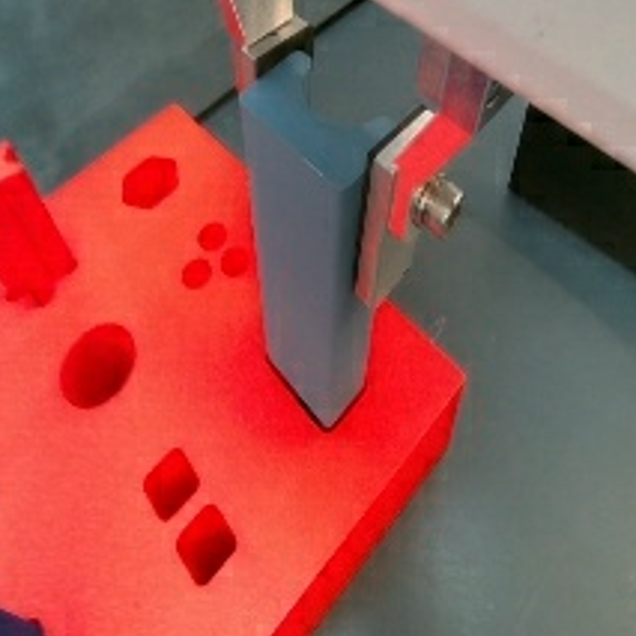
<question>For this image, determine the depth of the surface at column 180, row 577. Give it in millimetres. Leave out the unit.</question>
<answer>168</answer>
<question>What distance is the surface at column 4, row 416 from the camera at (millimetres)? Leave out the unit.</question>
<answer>205</answer>
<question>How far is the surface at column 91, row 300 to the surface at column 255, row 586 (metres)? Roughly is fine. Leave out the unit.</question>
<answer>0.14</answer>
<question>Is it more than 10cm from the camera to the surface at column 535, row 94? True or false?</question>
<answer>false</answer>
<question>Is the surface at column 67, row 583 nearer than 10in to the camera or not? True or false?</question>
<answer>true</answer>
